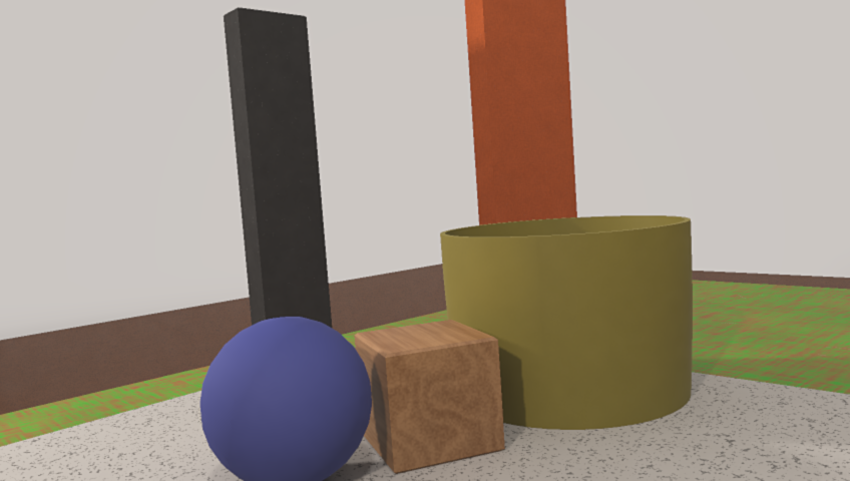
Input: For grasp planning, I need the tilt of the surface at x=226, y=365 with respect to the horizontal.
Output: 50 degrees
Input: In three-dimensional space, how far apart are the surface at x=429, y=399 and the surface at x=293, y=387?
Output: 6cm
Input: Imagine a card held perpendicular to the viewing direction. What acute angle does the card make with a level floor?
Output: 86 degrees
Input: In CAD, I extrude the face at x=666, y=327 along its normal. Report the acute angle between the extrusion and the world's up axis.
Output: 88 degrees
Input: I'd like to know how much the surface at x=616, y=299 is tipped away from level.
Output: 88 degrees
